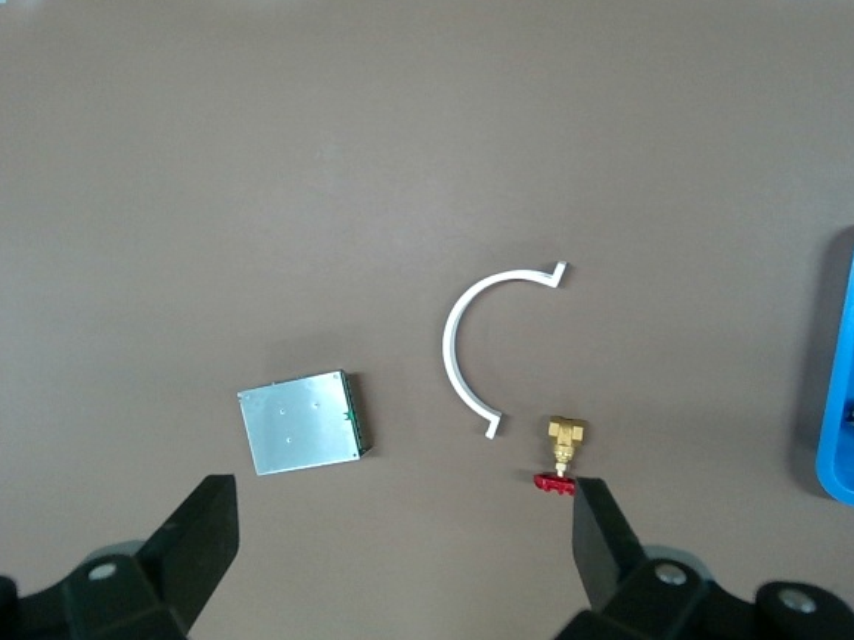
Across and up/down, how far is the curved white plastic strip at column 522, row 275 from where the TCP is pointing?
93 millimetres right, 43 millimetres up.
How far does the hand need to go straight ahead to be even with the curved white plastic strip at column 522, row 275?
427 millimetres.
